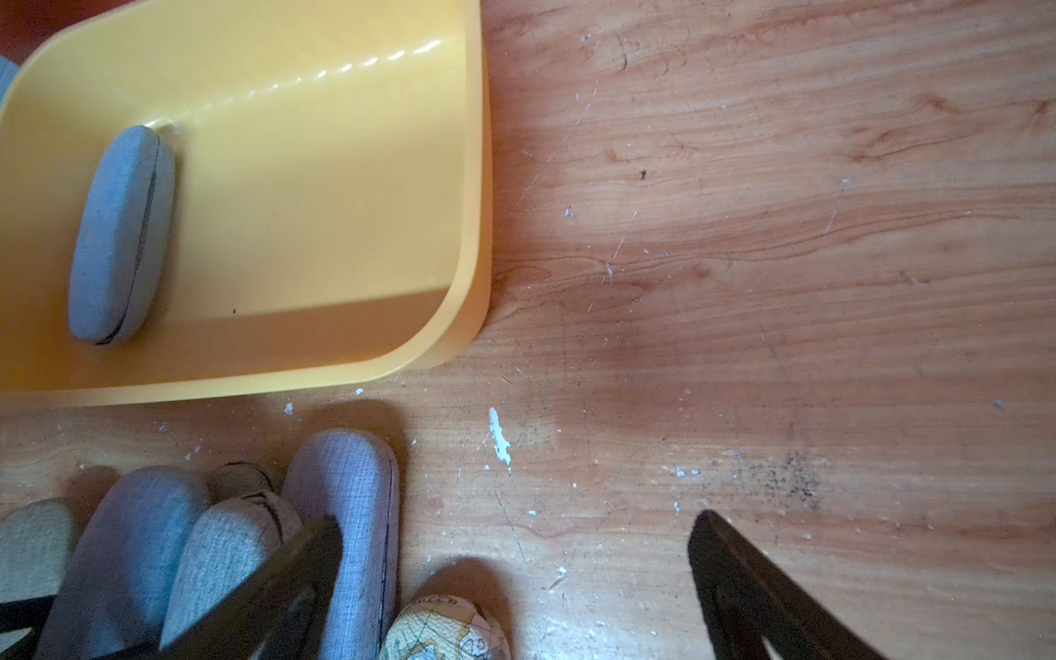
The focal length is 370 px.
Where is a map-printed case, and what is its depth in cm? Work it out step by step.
Position in the image: (446, 628)
Opposite edges: (391, 627), (500, 627)
Span in pixels = 500 - 391 = 109 px
True span ≈ 4.9 cm
Distance from the camera = focal length × true span / span in pixels = 370 × 4.9 / 109 = 16.6 cm
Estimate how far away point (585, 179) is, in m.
0.224
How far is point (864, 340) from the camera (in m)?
0.172
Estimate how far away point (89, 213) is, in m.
0.268
